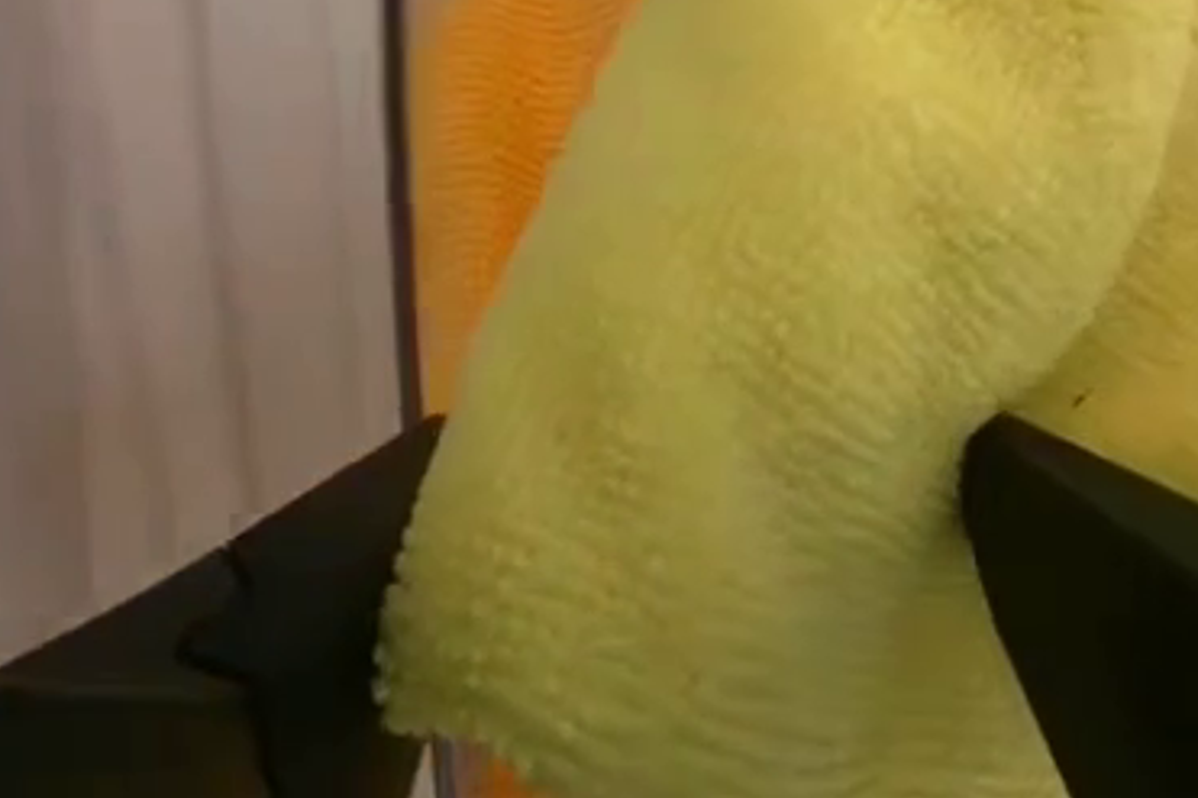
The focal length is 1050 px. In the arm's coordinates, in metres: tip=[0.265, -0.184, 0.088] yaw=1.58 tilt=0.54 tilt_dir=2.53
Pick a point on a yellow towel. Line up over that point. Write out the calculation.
Yellow towel: pixel (967, 240)
Spot straight below the gripper: (735, 452)
Error right in the picture ≈ 0.012 m
Error up in the picture ≈ 0.020 m
Picture right, in the arm's axes = (cos(yaw), sin(yaw)) = (cos(1.58), sin(1.58)) = (-0.009, 1.000)
Picture up, in the arm's axes = (-sin(yaw), cos(yaw)) = (-1.000, -0.009)
Move = error right × picture right + error up × picture up = 0.012 × (-0.009, 1.000) + 0.020 × (-1.000, -0.009) = (-0.020, 0.012) m
Goal = tip + move = (0.265, -0.184) + (-0.020, 0.012) = (0.245, -0.172) m
Distance to move = √((-0.020)² + 0.012²) = 0.023 m
Lined up before moving (within 0.02 m)? 0.023 ≥ 0.02, so no
